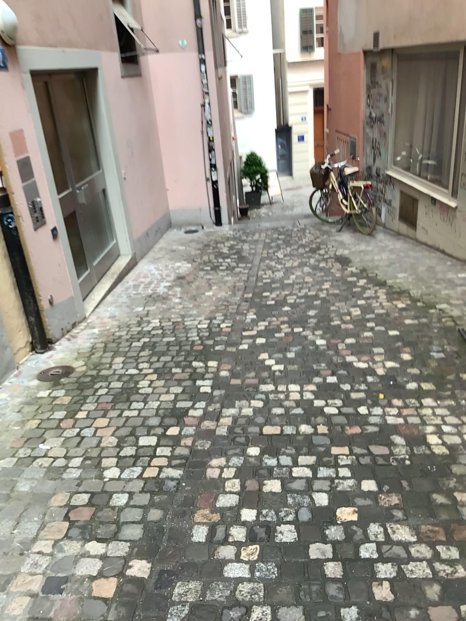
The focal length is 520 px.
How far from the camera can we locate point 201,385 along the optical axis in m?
3.45

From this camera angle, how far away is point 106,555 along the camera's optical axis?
203 centimetres

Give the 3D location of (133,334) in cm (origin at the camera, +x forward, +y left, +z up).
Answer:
(446, 85, -27)

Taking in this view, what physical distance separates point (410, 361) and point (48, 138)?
11.4 feet

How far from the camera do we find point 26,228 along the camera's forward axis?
3.97 meters

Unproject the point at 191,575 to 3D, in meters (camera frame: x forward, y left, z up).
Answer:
(1.92, 0.15, -1.01)

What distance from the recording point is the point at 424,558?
75.4 inches

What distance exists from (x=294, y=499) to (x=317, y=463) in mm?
301

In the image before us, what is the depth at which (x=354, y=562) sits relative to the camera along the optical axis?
1.92m

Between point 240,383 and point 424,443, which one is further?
point 240,383

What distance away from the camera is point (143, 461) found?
8.61 feet

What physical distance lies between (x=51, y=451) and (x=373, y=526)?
167cm

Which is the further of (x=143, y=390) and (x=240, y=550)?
(x=143, y=390)

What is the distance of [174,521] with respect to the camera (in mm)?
2197

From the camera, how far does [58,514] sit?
226cm

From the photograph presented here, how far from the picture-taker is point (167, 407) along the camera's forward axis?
3.18 metres

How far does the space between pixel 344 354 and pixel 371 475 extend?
143 centimetres

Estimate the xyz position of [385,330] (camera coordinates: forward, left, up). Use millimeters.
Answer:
(4102, -1219, -208)

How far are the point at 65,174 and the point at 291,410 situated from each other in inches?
123

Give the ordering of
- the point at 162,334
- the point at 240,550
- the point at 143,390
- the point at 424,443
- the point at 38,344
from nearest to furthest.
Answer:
1. the point at 240,550
2. the point at 424,443
3. the point at 143,390
4. the point at 38,344
5. the point at 162,334

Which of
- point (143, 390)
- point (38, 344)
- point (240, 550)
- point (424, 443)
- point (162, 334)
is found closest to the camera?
point (240, 550)

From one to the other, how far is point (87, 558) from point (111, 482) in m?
0.46

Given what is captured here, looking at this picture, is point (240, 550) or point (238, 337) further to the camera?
point (238, 337)
